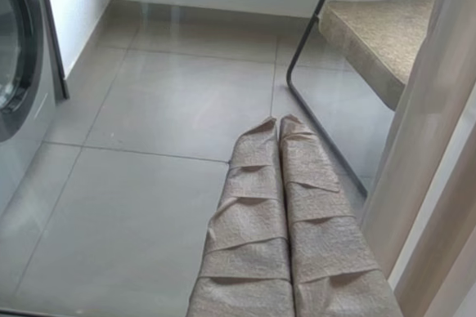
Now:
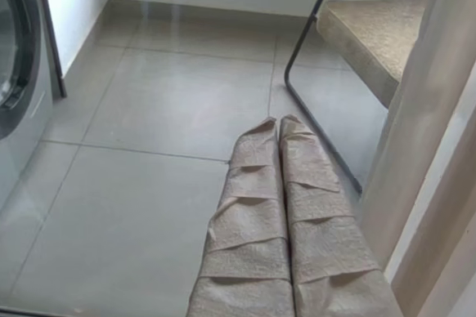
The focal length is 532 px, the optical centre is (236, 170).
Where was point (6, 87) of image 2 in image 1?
[9, 88]
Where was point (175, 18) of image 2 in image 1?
[175, 19]
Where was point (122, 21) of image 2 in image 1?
[123, 23]
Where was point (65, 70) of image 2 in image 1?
[67, 72]
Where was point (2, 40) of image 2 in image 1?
[5, 42]
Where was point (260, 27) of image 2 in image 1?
[262, 28]
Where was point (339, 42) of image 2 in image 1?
[341, 43]
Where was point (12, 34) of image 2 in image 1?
[15, 36]
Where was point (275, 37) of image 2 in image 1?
[276, 38]
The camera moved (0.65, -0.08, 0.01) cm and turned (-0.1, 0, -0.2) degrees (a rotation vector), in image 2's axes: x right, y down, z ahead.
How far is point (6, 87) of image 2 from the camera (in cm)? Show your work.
Match in image 1: (9, 88)
Lens distortion: small
Corrected for the turn = (9, 88) rotated by (0.1, 0, 0.2) degrees = (9, 86)
Shift in x = 9 - 6 = 3 px, too small to triangulate
Estimated depth ≈ 127.1 cm
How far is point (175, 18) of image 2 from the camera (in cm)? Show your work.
Match in image 1: (175, 19)
Lens distortion: small
Corrected for the turn = (175, 19) rotated by (0.1, 0, 0.2) degrees = (175, 18)
Shift in x = 175 - 175 = 0 px, too small to triangulate
Estimated depth ≈ 198.8 cm
